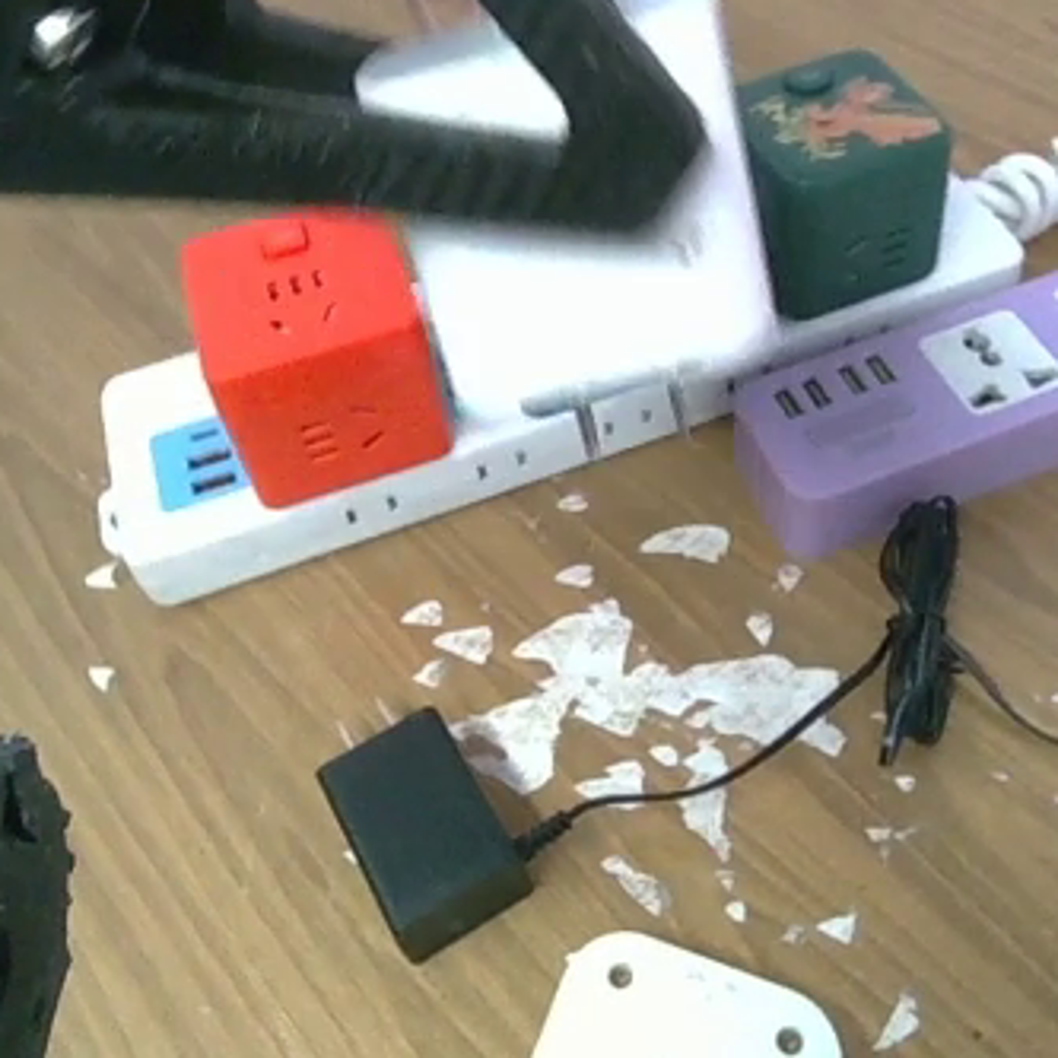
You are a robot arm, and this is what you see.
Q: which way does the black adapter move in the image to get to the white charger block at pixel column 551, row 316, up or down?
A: Up
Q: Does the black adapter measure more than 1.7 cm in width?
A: Yes
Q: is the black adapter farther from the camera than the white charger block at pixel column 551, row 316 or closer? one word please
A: Farther
